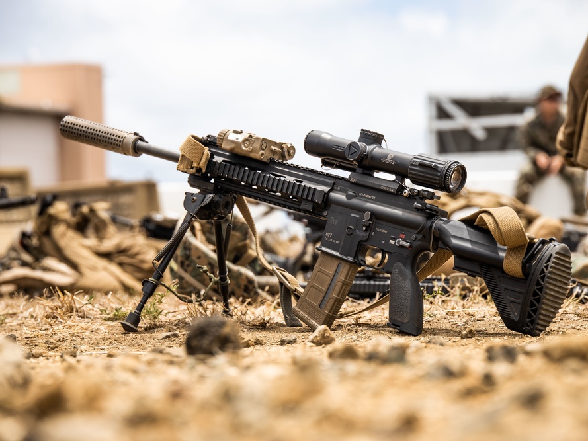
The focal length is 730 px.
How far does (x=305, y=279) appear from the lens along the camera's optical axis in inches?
236

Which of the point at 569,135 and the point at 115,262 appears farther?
the point at 115,262

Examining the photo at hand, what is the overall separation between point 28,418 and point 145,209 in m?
10.5

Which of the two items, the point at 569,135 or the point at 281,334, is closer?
the point at 281,334

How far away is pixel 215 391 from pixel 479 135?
838 inches

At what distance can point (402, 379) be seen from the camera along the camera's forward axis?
2007mm

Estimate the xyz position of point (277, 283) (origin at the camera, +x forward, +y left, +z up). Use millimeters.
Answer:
(5255, 119, -457)

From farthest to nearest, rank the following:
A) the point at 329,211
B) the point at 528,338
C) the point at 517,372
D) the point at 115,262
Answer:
the point at 115,262
the point at 329,211
the point at 528,338
the point at 517,372

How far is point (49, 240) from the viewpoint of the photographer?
6.82 m

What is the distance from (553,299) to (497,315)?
0.93 m

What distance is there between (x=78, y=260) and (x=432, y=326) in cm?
380

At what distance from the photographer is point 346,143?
373 centimetres

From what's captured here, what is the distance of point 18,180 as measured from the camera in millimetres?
13193

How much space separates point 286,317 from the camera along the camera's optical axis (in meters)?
4.10

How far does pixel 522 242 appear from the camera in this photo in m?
3.29

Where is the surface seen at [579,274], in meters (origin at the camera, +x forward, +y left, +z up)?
(5.65, -2.22, -0.42)

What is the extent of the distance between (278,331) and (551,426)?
99.8 inches

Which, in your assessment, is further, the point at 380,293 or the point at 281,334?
the point at 380,293

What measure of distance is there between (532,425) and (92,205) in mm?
6637

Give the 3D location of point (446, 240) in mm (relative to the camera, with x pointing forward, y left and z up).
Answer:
(3467, -727, -98)

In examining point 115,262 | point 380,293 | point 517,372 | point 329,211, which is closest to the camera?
point 517,372

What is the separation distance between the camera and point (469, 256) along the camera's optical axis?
3.44 m

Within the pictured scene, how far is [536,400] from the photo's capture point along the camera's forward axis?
1617 millimetres
